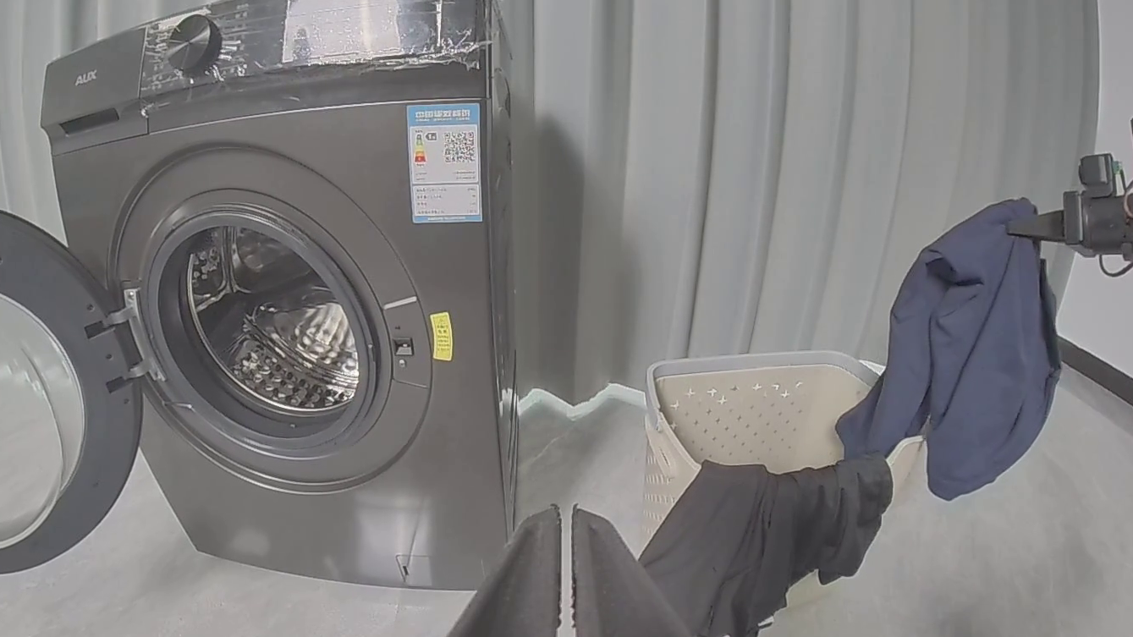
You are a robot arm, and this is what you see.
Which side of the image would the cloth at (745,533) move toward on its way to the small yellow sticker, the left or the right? left
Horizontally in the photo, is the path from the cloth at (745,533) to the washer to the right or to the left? left
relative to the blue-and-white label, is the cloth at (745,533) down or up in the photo down
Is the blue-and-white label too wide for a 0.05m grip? yep
